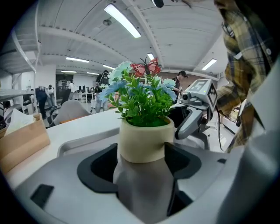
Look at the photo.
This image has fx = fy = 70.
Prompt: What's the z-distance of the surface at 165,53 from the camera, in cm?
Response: Around 233.2 cm.

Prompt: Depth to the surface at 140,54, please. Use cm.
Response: Around 262.9 cm.

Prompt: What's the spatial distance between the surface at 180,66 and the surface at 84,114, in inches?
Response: Around 196.6 in.

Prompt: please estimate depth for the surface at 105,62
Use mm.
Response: Around 3235 mm.

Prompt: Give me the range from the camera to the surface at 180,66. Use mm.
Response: Around 3286 mm.

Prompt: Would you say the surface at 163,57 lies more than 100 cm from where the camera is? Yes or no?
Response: Yes.

